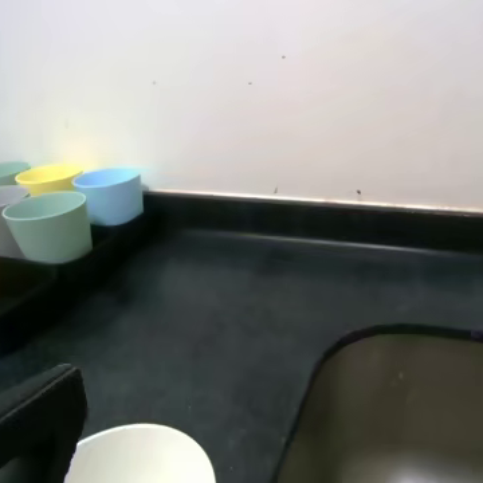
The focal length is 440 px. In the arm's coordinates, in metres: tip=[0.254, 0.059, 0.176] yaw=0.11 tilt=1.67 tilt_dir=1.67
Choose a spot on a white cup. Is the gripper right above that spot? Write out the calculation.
White cup: at (136, 454)
Going straight down, the gripper lands: below the image
Error right in the image ≈ -0.105 m
Error up in the image ≈ 0.076 m
Image right, in the arm's axes = (cos(yaw), sin(yaw)) = (cos(0.11), sin(0.11)) = (0.994, 0.110)
Image up, in the arm's axes = (-sin(yaw), cos(yaw)) = (-0.110, 0.994)
Move = error right · image right + error up · image up = -0.105 · (0.994, 0.110) + 0.076 · (-0.110, 0.994) = (-0.113, 0.064) m
Goal = tip + move = (0.254, 0.059) + (-0.113, 0.064) = (0.141, 0.123) m
Distance to move = √((-0.113)² + 0.064²) = 0.130 m
Lined up (within 0.02 m)? 0.130 ≥ 0.02, so no
